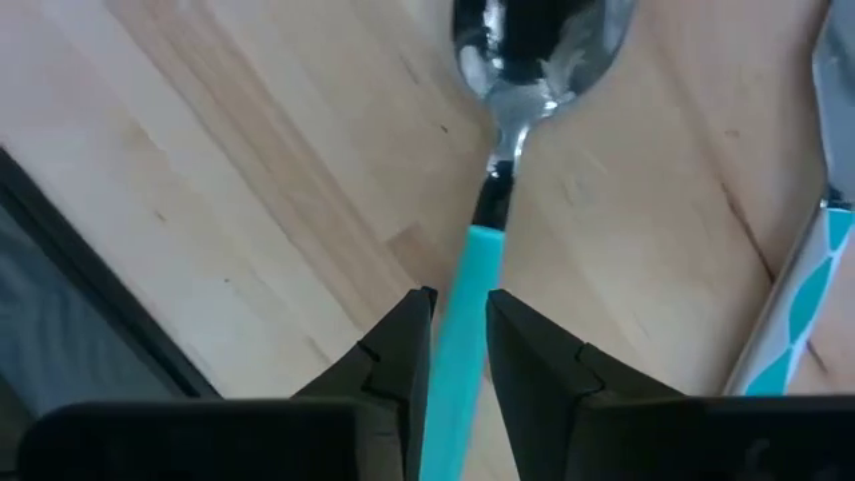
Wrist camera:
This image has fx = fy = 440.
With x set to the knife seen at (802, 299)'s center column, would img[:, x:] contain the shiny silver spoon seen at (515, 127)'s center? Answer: no
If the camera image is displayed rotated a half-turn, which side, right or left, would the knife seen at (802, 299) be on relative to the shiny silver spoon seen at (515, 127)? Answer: left
